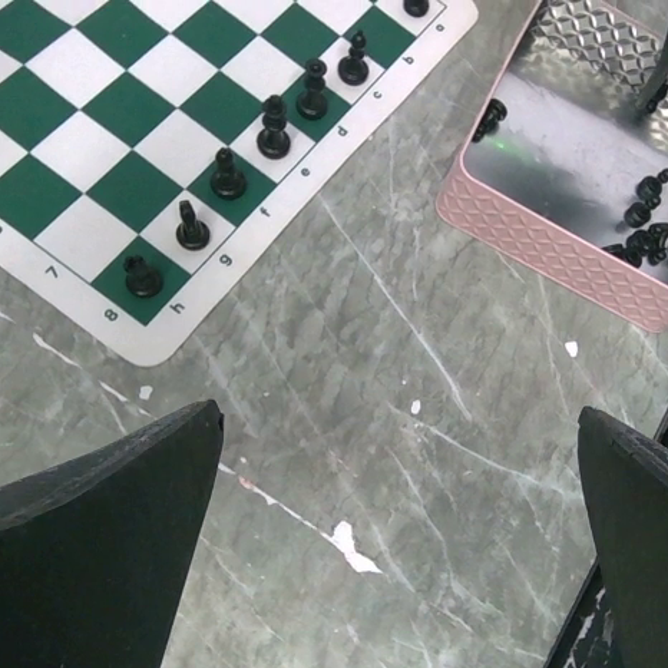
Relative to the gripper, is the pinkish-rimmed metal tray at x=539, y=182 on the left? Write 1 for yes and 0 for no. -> 0
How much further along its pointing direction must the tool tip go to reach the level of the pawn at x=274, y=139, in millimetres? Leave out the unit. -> 239
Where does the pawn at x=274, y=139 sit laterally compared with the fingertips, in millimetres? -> left 82
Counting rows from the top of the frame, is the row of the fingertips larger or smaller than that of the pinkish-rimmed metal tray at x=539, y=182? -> larger
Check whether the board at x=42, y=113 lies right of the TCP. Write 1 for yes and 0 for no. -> 0
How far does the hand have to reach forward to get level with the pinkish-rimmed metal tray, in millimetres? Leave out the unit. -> 259
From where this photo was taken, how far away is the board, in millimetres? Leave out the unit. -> 341
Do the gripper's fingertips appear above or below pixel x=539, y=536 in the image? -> above
